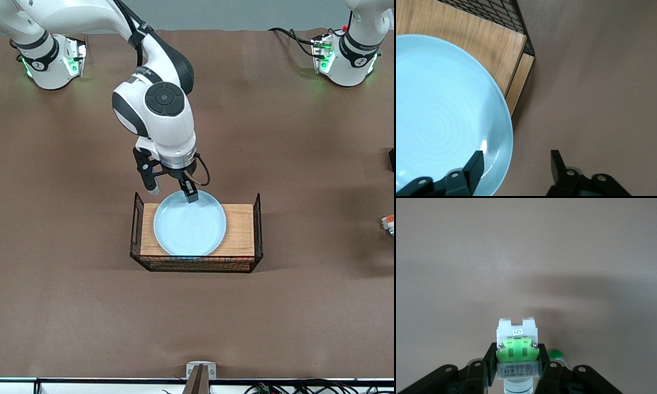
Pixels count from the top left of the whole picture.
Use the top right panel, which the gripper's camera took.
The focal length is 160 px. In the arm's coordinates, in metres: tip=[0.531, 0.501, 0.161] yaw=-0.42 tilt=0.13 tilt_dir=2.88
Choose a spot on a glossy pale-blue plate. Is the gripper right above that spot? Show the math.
Glossy pale-blue plate: at (440, 114)
Going straight down, the gripper lands at: (517, 156)
Error right in the image ≈ -0.076 m
Error up in the image ≈ 0.044 m
Image right, in the arm's axes = (cos(yaw), sin(yaw)) = (cos(-0.42), sin(-0.42)) = (0.913, -0.408)
Image up, in the arm's axes = (-sin(yaw), cos(yaw)) = (0.408, 0.913)
Move = error right · image right + error up · image up = -0.076 · (0.913, -0.408) + 0.044 · (0.408, 0.913) = (-0.051, 0.071) m
Target = tip + move = (0.531, 0.501) + (-0.051, 0.071) = (0.480, 0.572) m
Distance to move = √((-0.051)² + 0.071²) = 0.087 m
Lined up (within 0.02 m)? 0.087 ≥ 0.02, so no
